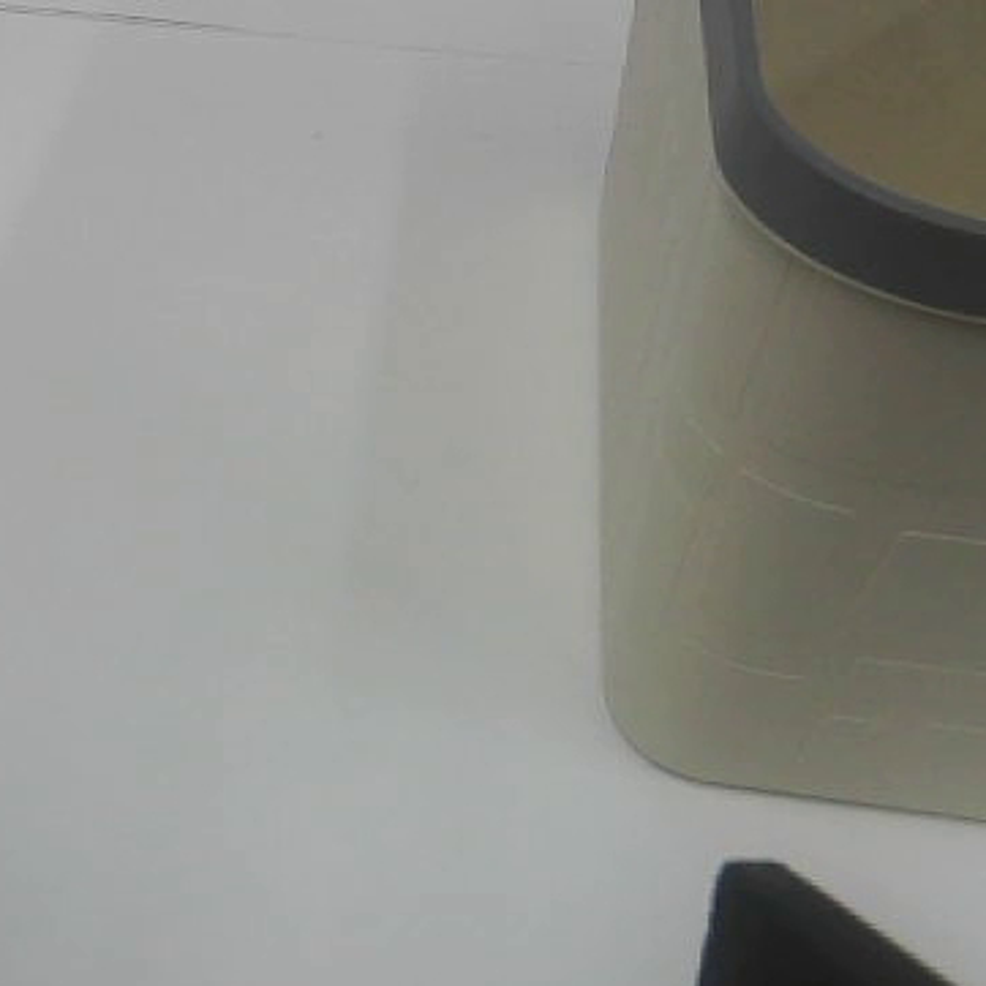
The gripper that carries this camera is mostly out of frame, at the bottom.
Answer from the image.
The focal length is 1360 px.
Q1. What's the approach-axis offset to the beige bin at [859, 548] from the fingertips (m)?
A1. Roughly 0.206 m ahead of the tips.

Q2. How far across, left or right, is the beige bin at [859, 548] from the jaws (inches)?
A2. 5.3 in to the right, roughly.

